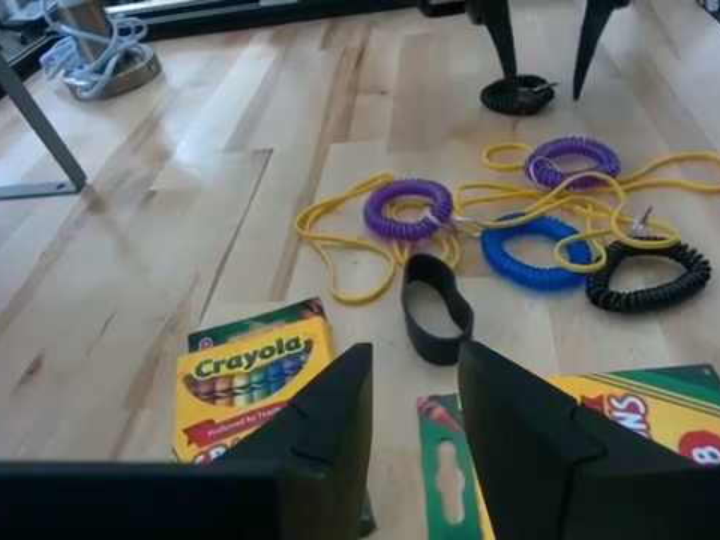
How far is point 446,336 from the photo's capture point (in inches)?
8.86

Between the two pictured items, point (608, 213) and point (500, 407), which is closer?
point (500, 407)

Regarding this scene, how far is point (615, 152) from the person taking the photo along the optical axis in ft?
1.005

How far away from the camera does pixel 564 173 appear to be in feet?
0.919

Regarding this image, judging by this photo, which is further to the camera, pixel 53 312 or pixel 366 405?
pixel 53 312

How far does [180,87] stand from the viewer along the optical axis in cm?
49.8

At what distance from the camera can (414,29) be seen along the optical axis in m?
0.511

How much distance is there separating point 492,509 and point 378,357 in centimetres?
14.0

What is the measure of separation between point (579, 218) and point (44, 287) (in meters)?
0.321

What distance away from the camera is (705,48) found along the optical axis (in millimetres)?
385

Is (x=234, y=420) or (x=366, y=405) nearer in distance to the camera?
(x=366, y=405)

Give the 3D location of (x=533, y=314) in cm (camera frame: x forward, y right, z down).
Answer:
(22.7, 8.2, 2.1)

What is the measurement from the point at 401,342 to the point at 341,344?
0.095 feet

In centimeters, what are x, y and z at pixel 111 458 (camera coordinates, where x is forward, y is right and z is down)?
(21.1, -10.7, 8.2)

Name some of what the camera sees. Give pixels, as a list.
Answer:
- flat black band [437,306]

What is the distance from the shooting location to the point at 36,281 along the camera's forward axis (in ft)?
1.013

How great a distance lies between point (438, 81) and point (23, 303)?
0.347 meters

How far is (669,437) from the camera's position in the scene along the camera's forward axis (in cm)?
16.5
